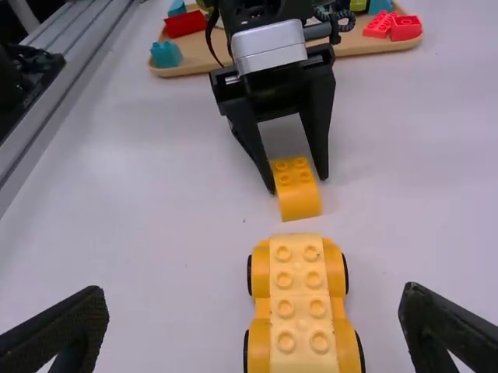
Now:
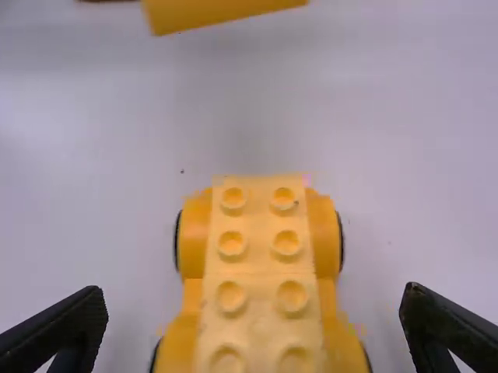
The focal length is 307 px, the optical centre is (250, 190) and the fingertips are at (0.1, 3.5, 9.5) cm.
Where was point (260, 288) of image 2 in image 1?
[300, 303]
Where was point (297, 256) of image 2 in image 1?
[319, 286]
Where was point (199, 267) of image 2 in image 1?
[266, 291]
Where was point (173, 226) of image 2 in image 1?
[246, 265]
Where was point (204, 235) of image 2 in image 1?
[267, 273]
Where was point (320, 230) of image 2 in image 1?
[332, 268]
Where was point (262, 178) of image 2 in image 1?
[297, 239]
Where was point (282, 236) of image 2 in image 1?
[311, 275]
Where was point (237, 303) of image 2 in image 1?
[289, 311]
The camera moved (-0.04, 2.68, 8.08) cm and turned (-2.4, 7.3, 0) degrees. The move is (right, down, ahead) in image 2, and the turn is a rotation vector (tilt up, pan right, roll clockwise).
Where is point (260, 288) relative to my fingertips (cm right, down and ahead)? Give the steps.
In image 1: (300, 303)
Lens distortion: small
With the camera's turn undone = (300, 303) rotated by (2.4, -7.3, 0) degrees = (260, 287)
Shift in y = 287 - 288 = -1 px, too small to triangulate
Depth: about 8.3 cm
Right of the camera = (x - centre x) * depth / focal length = (260 - 250) * 8.3 / 307 = 0.3 cm
Down from the camera = (y - centre y) * depth / focal length = (288 - 190) * 8.3 / 307 = 2.6 cm
From the fingertips = (right, down, depth) - fingertips = (0.3, 2.6, 8.3) - (0.1, 3.5, 9.5) = (0.2, -0.9, -1.2) cm
Between the fingers? maybe
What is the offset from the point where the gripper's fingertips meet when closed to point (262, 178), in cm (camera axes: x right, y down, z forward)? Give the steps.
In image 1: (297, 239)
Lens distortion: small
With the camera's turn undone = (297, 239) rotated by (2.4, -7.3, 0) degrees = (257, 225)
Shift in y = 225 - 178 = 47 px
Pixels from centre = 225 - 190 = 35 px
Depth = (focal length * move down - pixels from centre * move ahead) / shift = (307 * 2.68 - 35 * 8.08) / 47 = (822.76 - 282.8) / 47 = 539.96 / 47 = 11.5 cm
Right of the camera = (x - centre x) * depth / focal length = (262 - 250) * 11.5 / 307 = 0.4 cm
Down from the camera = (y - centre y) * depth / focal length = (178 - 190) * 11.5 / 307 = -0.4 cm
From the fingertips = (right, down, depth) - fingertips = (0.4, -0.4, 11.5) - (0.1, 3.5, 9.5) = (0.3, -3.9, 2.0) cm
Between the fingers? no
